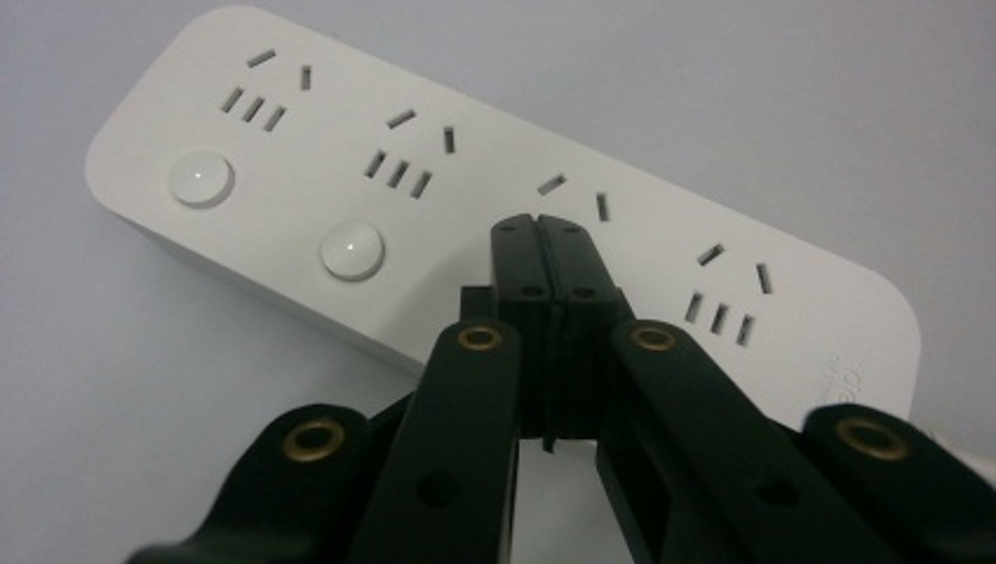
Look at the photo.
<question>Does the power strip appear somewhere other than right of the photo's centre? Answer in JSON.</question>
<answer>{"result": "yes"}</answer>
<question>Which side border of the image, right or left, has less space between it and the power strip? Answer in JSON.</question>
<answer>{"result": "left"}</answer>
